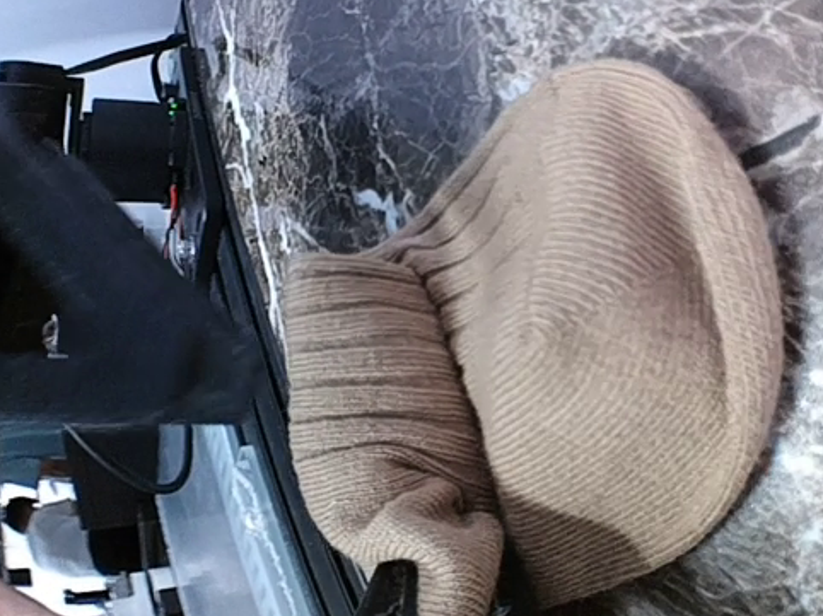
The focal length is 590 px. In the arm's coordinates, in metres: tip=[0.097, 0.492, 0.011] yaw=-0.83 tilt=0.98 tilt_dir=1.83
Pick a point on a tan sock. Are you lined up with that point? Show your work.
Tan sock: pixel (588, 268)
Going straight down, the gripper lands at: (497, 551)
Offset right in the image ≈ 0.027 m
Offset up in the image ≈ 0.054 m
Image right, in the arm's axes = (cos(yaw), sin(yaw)) = (cos(-0.83), sin(-0.83)) = (0.675, -0.738)
Image up, in the arm's axes = (-sin(yaw), cos(yaw)) = (0.738, 0.675)
Move = offset right × image right + offset up × image up = 0.027 × (0.675, -0.738) + 0.054 × (0.738, 0.675) = (0.058, 0.017) m
New position = tip + move = (0.097, 0.492) + (0.058, 0.017) = (0.155, 0.509) m
Distance to move = √(0.058² + 0.017²) = 0.060 m
Lined up (within 0.02 m)? 0.060 ≥ 0.02, so no
